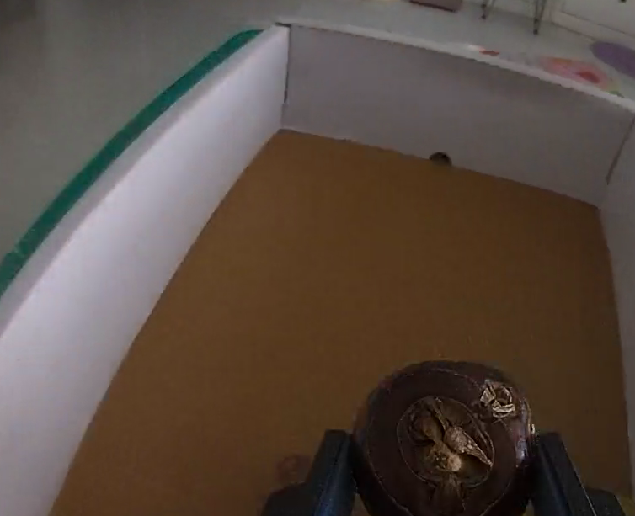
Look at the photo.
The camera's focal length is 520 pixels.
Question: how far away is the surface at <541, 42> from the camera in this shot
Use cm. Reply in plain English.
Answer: The depth of the surface at <541, 42> is 215.4 centimetres.

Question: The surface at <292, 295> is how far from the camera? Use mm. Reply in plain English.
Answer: The distance from the camera to the surface at <292, 295> is 313 millimetres.

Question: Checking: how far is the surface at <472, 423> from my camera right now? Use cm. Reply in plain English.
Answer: The surface at <472, 423> sits 9.9 centimetres from the camera.

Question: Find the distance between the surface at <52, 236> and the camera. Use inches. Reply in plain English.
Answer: The range from the camera to the surface at <52, 236> is 8.3 inches.

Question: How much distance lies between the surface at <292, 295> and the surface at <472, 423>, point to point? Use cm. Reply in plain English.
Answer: Between the surface at <292, 295> and the surface at <472, 423>, the distance is 22.0 centimetres.

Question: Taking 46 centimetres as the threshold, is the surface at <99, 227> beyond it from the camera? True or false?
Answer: false

